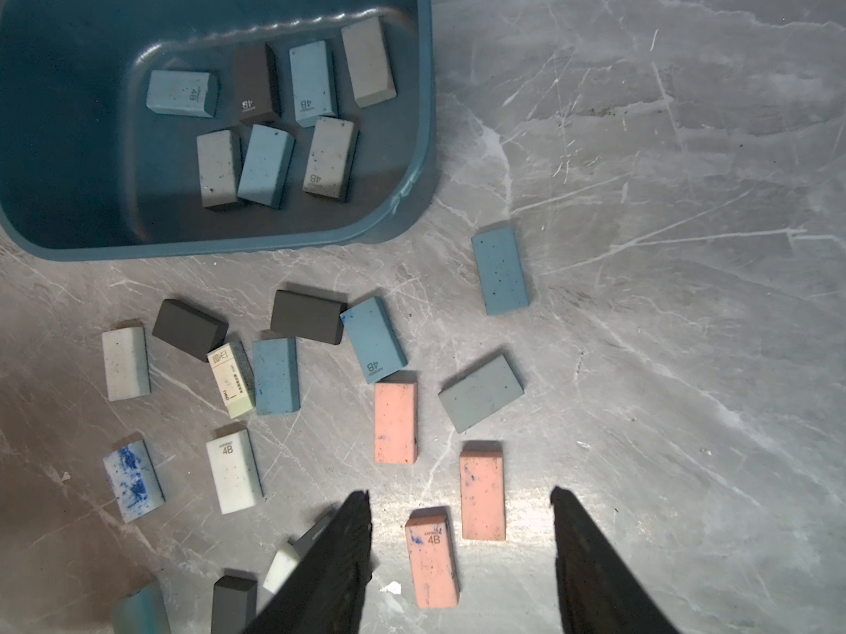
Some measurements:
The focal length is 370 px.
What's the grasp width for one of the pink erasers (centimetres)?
Around 2.5 cm
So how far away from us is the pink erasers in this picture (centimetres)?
Around 21.6 cm
